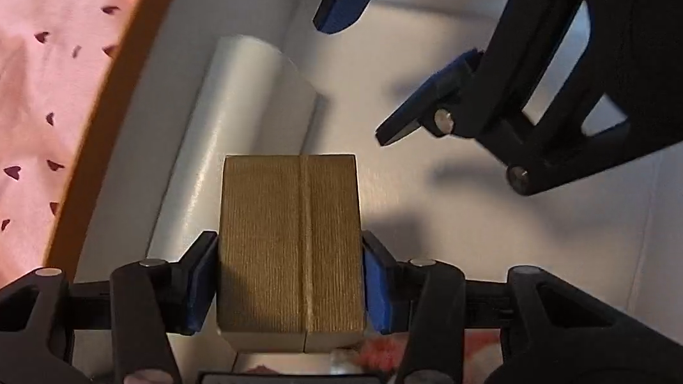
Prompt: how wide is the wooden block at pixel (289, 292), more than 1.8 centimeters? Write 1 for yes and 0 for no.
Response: 1

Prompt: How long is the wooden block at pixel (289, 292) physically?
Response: About 5.9 centimeters

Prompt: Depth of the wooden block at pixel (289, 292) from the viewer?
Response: About 12.6 centimeters

